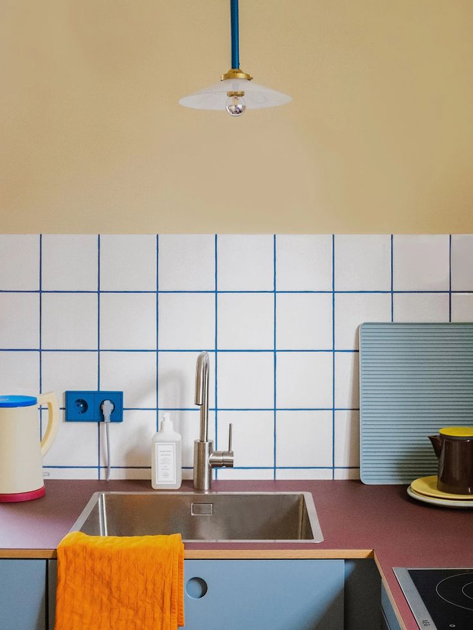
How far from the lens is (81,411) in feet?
5.84

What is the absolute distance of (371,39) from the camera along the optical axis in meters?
1.76

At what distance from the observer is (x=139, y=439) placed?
5.87 ft

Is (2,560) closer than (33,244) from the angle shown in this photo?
Yes

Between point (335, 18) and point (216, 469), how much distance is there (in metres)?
1.25

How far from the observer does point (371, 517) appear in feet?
4.88

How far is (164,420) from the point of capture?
1680 millimetres

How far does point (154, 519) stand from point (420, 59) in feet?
4.56

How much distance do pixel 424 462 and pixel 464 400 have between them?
0.20 m

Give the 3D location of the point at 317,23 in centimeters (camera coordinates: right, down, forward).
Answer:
(22, -78, 175)

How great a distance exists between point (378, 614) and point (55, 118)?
1.43 metres

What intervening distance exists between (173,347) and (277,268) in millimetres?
355

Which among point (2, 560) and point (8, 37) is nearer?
point (2, 560)

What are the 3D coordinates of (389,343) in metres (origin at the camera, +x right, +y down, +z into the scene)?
(0.41, 0.08, 1.77)

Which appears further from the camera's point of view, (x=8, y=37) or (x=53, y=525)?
(x=8, y=37)

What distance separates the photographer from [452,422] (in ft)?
5.84

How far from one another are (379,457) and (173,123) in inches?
41.4

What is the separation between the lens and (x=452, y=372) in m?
1.77

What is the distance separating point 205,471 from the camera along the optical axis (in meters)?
1.68

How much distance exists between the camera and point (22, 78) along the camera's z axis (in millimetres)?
1769

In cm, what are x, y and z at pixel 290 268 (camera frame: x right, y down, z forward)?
(14, -12, 178)
